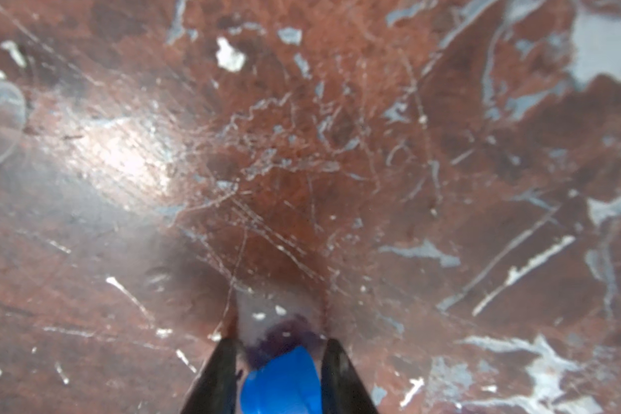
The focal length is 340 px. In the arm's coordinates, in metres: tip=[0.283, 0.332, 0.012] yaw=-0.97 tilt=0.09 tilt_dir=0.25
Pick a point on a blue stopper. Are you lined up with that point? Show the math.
Blue stopper: at (282, 388)
Where the gripper would land: (278, 353)
Gap right in the image ≈ 0.001 m
Gap up in the image ≈ -0.003 m
Image right, in the arm's axes = (cos(yaw), sin(yaw)) = (cos(-0.97), sin(-0.97)) = (0.565, -0.825)
Image up, in the arm's axes = (-sin(yaw), cos(yaw)) = (0.825, 0.565)
Move = gap right · image right + gap up · image up = 0.001 · (0.565, -0.825) + (-0.003) · (0.825, 0.565) = (-0.002, -0.003) m
New position = tip + move = (0.283, 0.332) + (-0.002, -0.003) = (0.281, 0.329) m
Distance to move = √((-0.002)² + (-0.003)²) = 0.004 m
Lined up (within 0.02 m)? 0.004 < 0.02, so yes
